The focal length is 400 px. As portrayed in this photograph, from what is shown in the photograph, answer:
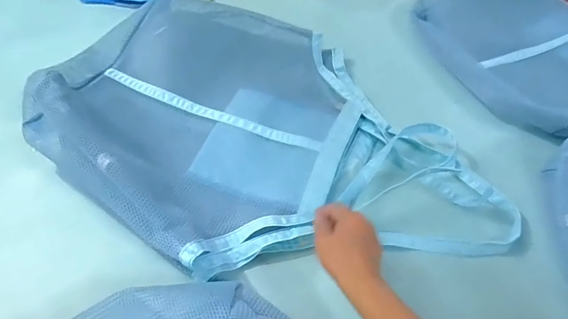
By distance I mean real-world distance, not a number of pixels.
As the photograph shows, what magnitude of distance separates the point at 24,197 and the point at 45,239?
0.269ft

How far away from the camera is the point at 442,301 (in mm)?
494

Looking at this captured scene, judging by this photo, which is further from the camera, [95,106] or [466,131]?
[466,131]

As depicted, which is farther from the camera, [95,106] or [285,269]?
[95,106]

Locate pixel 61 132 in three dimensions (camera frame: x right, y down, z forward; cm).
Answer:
(-27.8, -3.3, 50.3)

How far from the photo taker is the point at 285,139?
605 mm

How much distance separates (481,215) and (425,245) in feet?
0.326

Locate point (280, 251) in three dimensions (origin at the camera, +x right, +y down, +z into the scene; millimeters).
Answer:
(-5, 117, 507)

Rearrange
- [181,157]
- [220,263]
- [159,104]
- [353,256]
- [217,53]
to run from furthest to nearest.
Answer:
1. [217,53]
2. [159,104]
3. [181,157]
4. [220,263]
5. [353,256]

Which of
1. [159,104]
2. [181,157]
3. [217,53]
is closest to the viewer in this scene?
[181,157]

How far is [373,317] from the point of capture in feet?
1.204

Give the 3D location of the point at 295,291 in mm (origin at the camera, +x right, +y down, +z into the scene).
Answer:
(15, 164, 492)

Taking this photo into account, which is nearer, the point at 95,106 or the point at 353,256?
the point at 353,256

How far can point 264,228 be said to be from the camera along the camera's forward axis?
0.507m

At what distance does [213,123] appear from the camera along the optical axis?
0.617 metres

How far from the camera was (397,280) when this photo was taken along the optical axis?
0.505 metres

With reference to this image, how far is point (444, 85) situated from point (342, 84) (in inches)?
7.11

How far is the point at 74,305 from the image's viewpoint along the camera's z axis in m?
0.454

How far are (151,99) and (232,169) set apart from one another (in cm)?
17.3

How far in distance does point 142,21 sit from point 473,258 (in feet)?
2.034

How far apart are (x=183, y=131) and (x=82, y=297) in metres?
0.258

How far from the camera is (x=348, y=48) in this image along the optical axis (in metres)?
0.787

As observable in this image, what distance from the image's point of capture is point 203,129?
608mm
